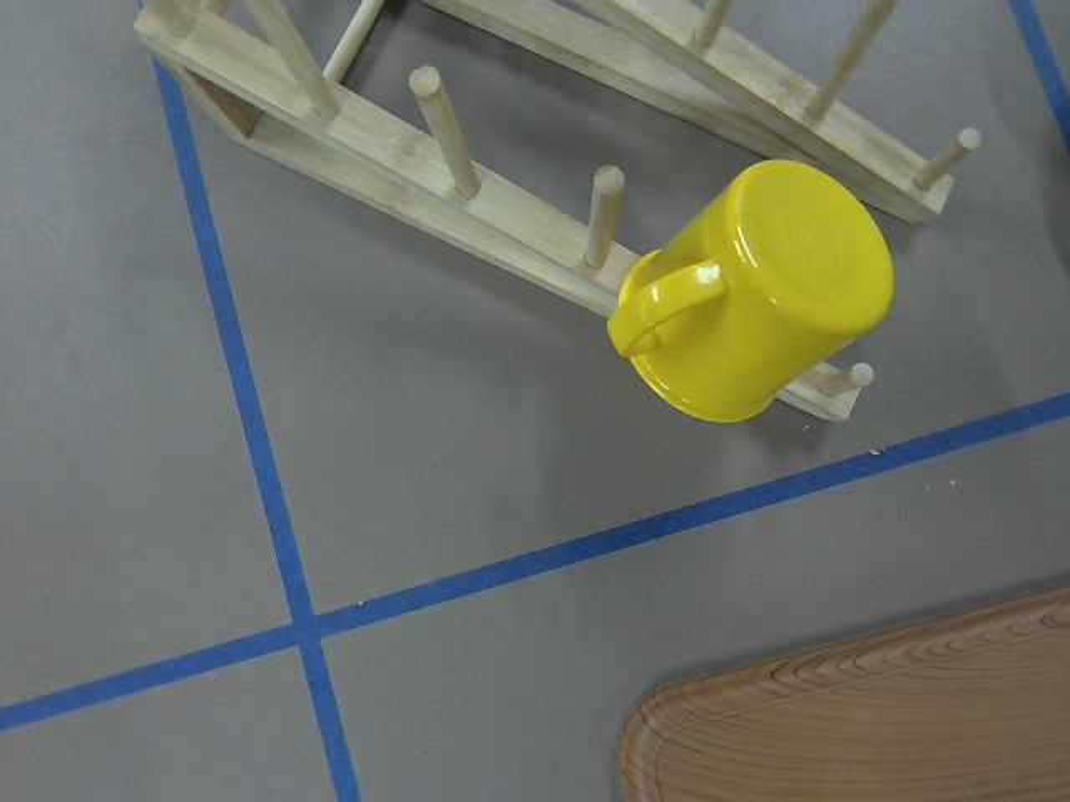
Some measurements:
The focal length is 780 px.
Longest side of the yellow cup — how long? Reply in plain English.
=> Looks like 0.094 meters.
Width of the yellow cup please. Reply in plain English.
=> My estimate is 0.062 meters.
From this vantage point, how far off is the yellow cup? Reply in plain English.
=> Somewhere near 0.240 meters.
